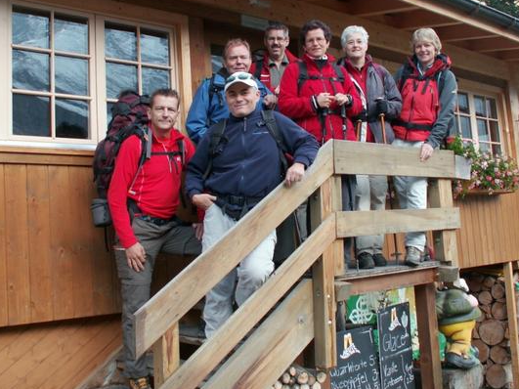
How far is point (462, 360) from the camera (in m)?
5.20
